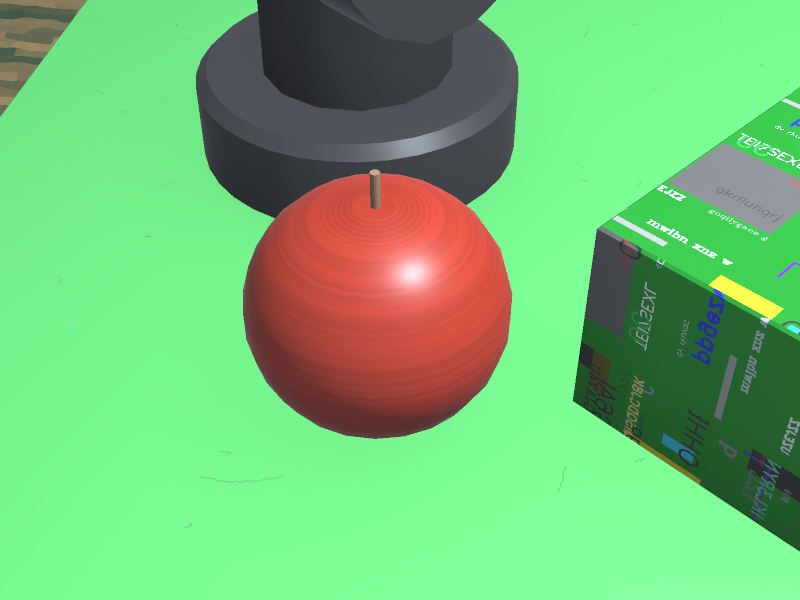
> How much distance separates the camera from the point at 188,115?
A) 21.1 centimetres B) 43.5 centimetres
B) 43.5 centimetres
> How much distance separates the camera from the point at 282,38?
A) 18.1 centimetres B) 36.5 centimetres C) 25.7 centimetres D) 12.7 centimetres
B) 36.5 centimetres
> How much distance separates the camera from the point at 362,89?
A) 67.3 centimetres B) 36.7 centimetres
B) 36.7 centimetres
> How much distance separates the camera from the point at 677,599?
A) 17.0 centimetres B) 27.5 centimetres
B) 27.5 centimetres
